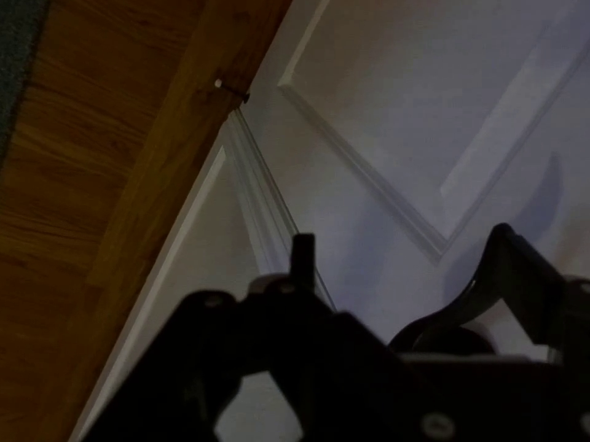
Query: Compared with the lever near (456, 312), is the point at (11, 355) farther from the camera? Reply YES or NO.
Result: YES
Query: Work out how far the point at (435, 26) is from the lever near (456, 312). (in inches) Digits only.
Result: 12.5
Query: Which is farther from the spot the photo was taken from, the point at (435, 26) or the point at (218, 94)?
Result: point at (218, 94)
